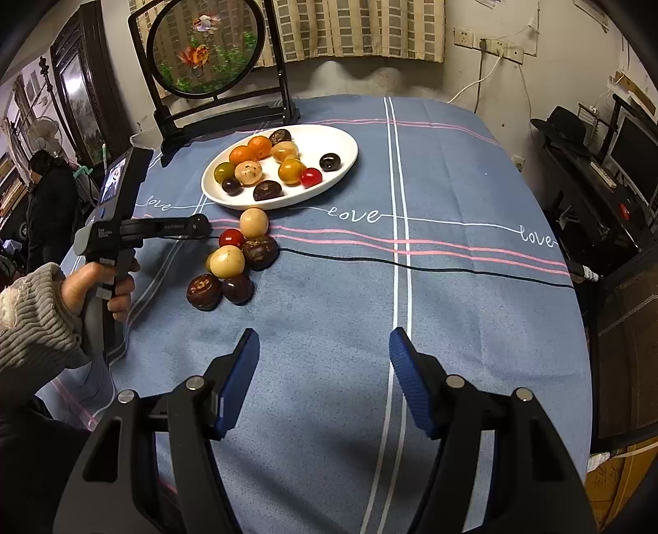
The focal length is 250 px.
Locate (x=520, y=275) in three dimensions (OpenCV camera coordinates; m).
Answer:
(0.212, 0.008, 0.217)

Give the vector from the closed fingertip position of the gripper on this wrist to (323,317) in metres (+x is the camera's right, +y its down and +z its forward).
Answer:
(-0.003, 0.010, 0.103)

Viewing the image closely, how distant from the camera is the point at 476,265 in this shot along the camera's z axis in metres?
0.23

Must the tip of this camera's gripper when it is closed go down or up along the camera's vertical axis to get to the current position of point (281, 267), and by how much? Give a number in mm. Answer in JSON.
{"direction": "up", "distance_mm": 37}

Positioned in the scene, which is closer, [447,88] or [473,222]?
[473,222]

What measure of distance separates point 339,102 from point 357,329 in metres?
0.58

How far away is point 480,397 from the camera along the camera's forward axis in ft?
0.21

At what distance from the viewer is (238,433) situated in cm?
17.1

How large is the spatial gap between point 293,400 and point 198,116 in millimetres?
1521

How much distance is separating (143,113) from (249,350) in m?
1.84

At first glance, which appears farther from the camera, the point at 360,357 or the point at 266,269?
the point at 266,269

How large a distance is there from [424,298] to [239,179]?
1.022ft

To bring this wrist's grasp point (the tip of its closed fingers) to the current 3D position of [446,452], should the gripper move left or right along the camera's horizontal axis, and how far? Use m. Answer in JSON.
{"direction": "right", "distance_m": 0.029}

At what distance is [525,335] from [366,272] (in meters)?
0.18

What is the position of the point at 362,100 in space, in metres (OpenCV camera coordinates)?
(0.093, -0.432, 0.541)

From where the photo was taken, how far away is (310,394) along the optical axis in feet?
0.62

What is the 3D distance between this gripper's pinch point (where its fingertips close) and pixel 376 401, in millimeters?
93

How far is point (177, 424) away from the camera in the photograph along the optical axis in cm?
5.2

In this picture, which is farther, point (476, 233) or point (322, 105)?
point (322, 105)

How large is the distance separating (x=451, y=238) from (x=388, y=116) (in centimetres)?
35.5

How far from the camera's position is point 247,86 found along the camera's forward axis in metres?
0.96

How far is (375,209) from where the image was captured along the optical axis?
30.7cm

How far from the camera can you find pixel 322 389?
19.0cm

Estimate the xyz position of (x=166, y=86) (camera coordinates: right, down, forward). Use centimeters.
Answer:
(-38.9, -44.5, 40.2)

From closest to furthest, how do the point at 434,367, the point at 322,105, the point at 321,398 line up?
the point at 434,367 < the point at 321,398 < the point at 322,105

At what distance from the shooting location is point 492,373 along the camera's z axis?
169 mm

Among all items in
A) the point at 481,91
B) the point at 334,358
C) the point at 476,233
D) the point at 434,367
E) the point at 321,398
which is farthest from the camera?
the point at 481,91
